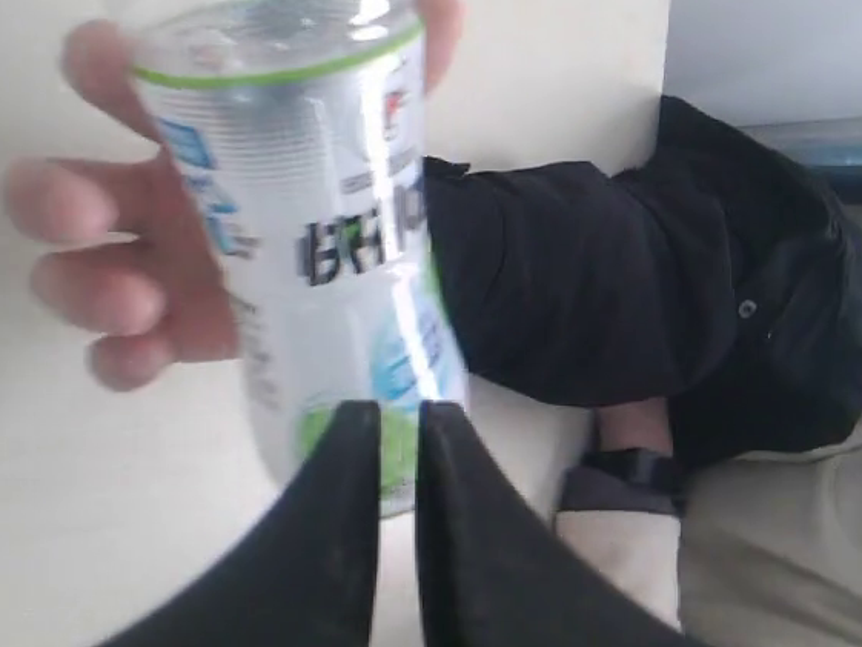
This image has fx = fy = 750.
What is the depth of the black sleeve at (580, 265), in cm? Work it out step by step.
Actual span ≈ 14.8 cm
Edges: (576, 405), (584, 163)
Apparent span = √((584 − 576)² + (405 − 163)²) = 242 px
Distance = focal length × actual span / apparent span = 750 × 14.8 / 242 = 45.9 cm
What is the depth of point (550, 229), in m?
0.407
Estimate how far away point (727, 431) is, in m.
0.582
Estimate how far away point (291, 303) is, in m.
0.153
